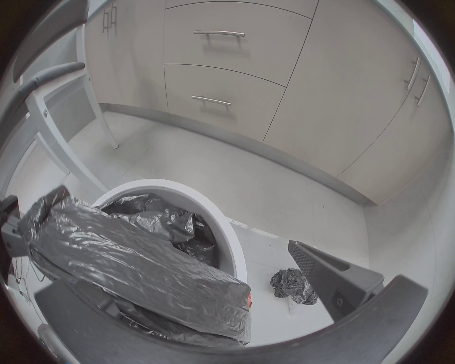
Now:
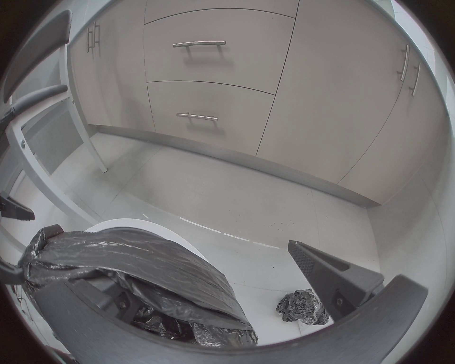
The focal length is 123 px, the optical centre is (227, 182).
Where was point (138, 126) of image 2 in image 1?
[151, 106]
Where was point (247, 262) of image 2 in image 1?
[246, 238]
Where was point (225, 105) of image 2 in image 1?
[239, 92]
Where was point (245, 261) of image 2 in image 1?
[244, 236]
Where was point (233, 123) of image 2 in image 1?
[244, 109]
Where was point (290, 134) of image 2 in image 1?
[297, 124]
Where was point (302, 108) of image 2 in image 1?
[310, 102]
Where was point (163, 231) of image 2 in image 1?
[185, 189]
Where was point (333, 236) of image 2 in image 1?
[327, 226]
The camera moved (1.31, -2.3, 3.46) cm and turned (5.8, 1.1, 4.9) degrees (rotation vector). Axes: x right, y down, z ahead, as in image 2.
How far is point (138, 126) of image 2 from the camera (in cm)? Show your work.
Same point in image 1: (151, 106)
Lens distortion: too large to triangulate
Depth ≈ 48.5 cm
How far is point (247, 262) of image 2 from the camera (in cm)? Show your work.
Same point in image 1: (246, 238)
Lens distortion: too large to triangulate
Depth ≈ 31.3 cm
